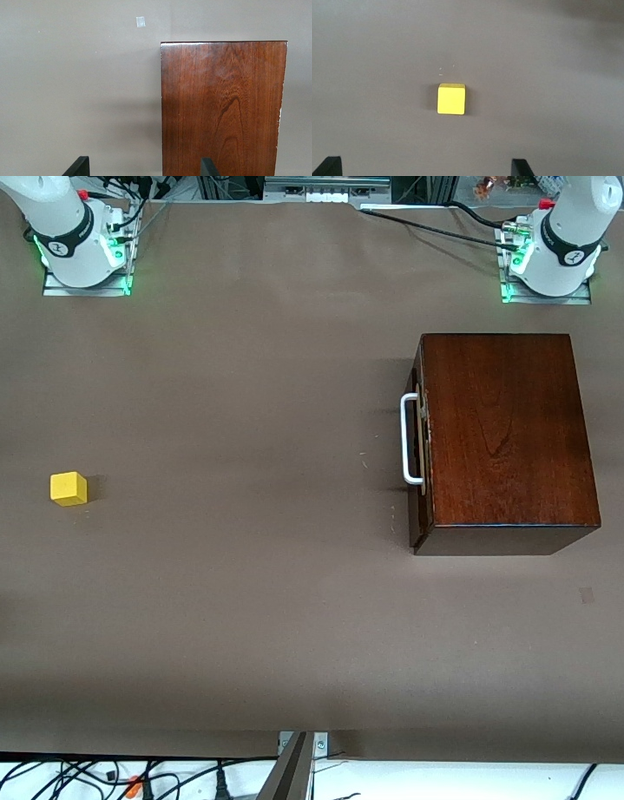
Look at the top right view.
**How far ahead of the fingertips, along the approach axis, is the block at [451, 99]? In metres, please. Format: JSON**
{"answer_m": 0.363}

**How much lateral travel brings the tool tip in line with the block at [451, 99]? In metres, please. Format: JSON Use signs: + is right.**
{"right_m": 0.020}

